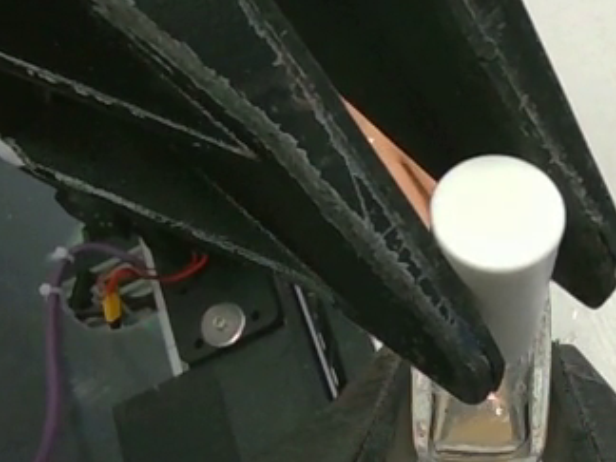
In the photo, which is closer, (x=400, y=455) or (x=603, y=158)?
(x=400, y=455)

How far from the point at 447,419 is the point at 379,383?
0.040 feet

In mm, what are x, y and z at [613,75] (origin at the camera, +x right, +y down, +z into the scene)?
(198, -103, 514)

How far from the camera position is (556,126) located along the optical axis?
0.314ft

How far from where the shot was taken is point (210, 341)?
0.542m

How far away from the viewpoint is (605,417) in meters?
0.096

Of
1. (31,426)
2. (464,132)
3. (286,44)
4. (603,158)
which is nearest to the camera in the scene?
(286,44)

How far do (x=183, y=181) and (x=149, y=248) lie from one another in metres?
0.471

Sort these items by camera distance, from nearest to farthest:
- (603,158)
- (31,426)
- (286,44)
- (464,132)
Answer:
1. (286,44)
2. (464,132)
3. (603,158)
4. (31,426)

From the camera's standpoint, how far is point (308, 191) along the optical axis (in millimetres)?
87

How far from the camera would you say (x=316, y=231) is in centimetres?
9.5

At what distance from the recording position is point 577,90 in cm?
52.1

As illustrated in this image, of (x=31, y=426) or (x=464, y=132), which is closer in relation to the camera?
(x=464, y=132)

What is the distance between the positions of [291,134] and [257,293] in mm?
461

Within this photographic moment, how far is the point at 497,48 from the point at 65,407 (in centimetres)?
52.7

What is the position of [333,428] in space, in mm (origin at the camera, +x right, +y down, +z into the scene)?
(3, 24, 99)

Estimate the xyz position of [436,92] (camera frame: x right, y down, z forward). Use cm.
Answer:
(1.7, -1.8, 10.7)

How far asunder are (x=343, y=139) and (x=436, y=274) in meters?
0.018

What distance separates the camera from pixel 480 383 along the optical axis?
0.311ft

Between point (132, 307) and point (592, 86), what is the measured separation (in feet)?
1.098

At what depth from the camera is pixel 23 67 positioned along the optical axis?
10.8cm

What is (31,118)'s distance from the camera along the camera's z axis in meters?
0.126
